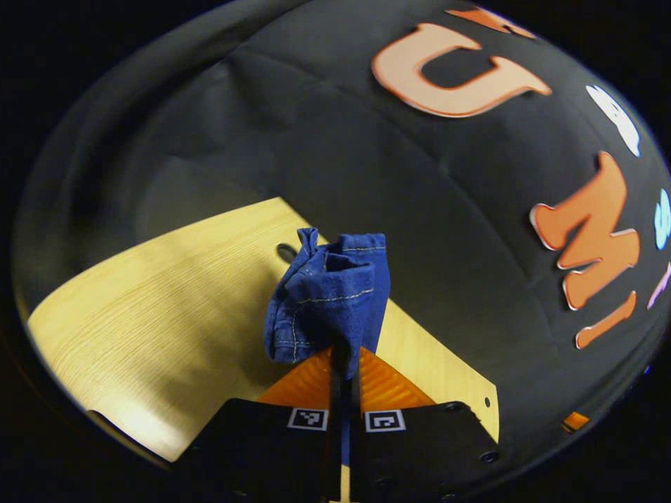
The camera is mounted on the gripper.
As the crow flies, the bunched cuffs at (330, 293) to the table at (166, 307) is 22.3 cm.
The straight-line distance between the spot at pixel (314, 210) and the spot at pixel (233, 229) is 18.8 cm.
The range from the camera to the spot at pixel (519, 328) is 41.9 cm.
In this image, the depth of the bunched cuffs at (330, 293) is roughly 11.3 cm.
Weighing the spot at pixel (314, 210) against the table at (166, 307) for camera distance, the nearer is the table at (166, 307).
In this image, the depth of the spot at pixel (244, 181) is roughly 45.9 cm.
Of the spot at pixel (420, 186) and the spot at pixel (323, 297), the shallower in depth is the spot at pixel (323, 297).
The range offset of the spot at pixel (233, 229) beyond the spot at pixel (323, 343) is 24.0 cm.
